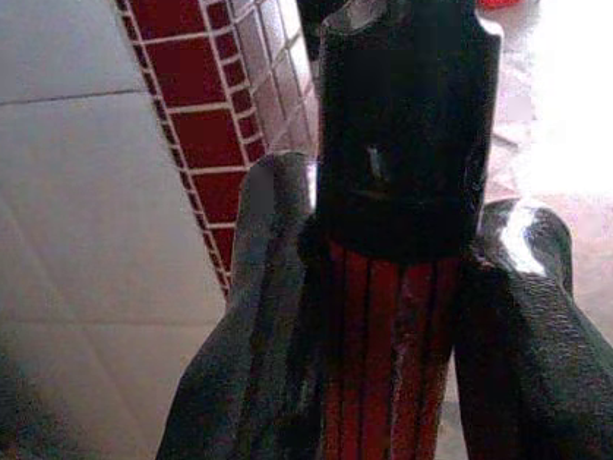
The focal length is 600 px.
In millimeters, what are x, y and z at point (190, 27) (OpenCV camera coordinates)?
(-74, -131, 387)

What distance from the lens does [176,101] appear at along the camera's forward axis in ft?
1.388

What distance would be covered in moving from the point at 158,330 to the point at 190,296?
7.4cm

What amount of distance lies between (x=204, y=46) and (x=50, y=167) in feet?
0.655

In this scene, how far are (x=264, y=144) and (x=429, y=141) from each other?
0.381m

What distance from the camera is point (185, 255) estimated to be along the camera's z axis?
0.522 metres

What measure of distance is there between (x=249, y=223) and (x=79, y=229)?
1.623 ft

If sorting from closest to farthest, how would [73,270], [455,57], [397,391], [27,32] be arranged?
[455,57], [397,391], [27,32], [73,270]

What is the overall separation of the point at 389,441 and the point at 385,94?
0.058 meters

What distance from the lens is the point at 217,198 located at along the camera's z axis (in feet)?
1.524

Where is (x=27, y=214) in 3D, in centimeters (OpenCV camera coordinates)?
(-25.2, -1.4, 55.5)

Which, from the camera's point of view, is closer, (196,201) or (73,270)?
(196,201)

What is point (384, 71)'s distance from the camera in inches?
2.61

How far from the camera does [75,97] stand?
0.457 metres

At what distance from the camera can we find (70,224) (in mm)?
545

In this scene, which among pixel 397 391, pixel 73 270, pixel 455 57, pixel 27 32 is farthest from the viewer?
pixel 73 270

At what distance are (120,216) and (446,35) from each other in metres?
0.486

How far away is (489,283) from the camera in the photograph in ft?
0.252

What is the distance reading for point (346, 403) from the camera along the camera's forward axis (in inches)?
3.70

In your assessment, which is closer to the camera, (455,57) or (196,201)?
(455,57)

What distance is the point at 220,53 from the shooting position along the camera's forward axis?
39.4 centimetres

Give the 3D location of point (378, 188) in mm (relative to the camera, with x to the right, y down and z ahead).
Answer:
(9, -5, 72)

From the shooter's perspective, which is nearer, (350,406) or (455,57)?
(455,57)
